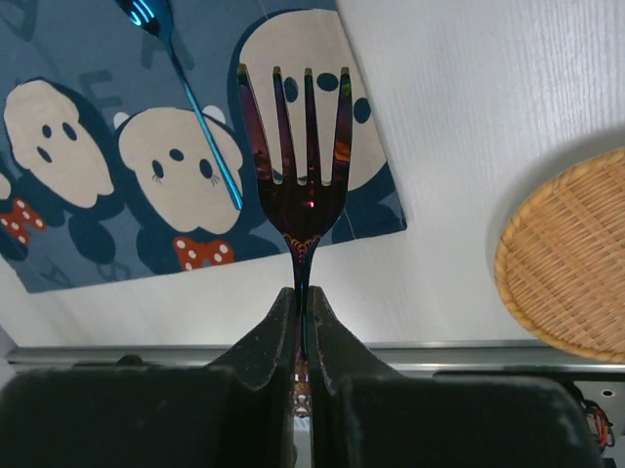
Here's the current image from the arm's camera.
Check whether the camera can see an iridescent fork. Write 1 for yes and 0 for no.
1
